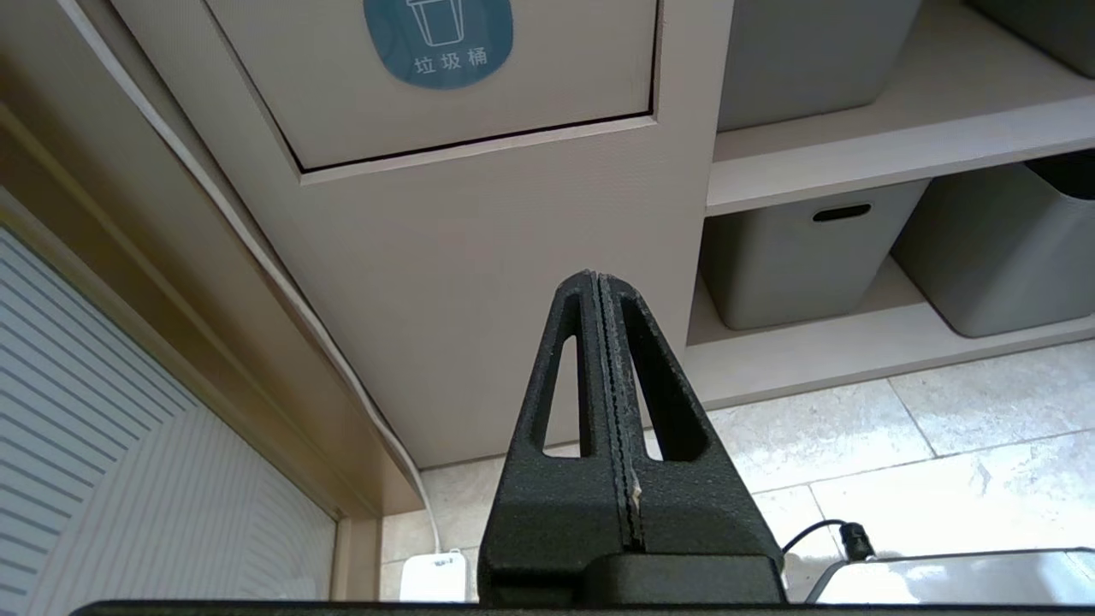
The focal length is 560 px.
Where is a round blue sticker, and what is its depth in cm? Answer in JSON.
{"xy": [442, 39], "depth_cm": 41.1}
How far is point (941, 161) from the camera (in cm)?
57.5
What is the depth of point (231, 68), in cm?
39.6
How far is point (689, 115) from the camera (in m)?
0.47
